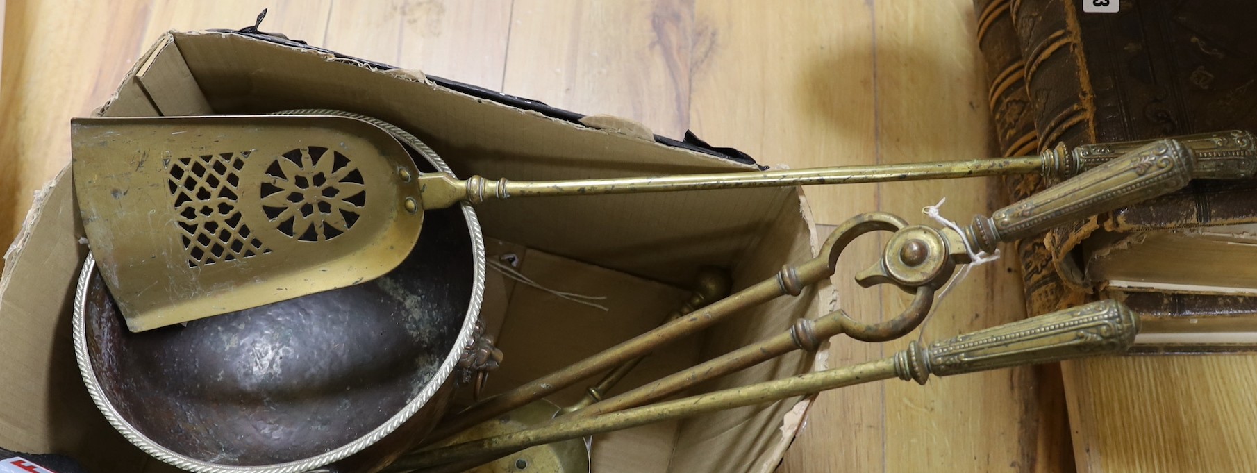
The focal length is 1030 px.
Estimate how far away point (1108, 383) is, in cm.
83.1
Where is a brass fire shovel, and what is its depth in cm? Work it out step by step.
Location: (240, 209)
Edges: (82, 214), (417, 204)
Size in the image = √((417 − 82)² + (214 − 204)²) = 335 px
Physical size ≈ 22.9 cm
Distance = focal length × physical size ÷ size in the image = 1030 × 22.9 ÷ 335 = 70.4 cm
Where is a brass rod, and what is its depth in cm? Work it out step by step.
Location: (1047, 162)
Edges: (425, 194), (1255, 150)
Size in the image = √((1255 − 425)² + (194 − 150)²) = 831 px
Physical size ≈ 51.6 cm
Distance = focal length × physical size ÷ size in the image = 1030 × 51.6 ÷ 831 = 64.0 cm
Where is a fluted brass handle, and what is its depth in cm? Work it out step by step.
Location: (1026, 341)
Edges: (898, 366), (1137, 321)
Size in the image = √((1137 − 898)² + (366 − 321)²) = 243 px
Physical size ≈ 12.5 cm
Distance = focal length × physical size ÷ size in the image = 1030 × 12.5 ÷ 243 = 53.0 cm
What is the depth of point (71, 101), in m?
0.96
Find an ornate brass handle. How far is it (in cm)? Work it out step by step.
Location: (1030, 215)
Edges: (856, 280), (1190, 155)
Size in the image = √((1190 − 856)² + (280 − 155)²) = 357 px
Physical size ≈ 19.4 cm
Distance = focal length × physical size ÷ size in the image = 1030 × 19.4 ÷ 357 = 56.0 cm
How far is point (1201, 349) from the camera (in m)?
0.83
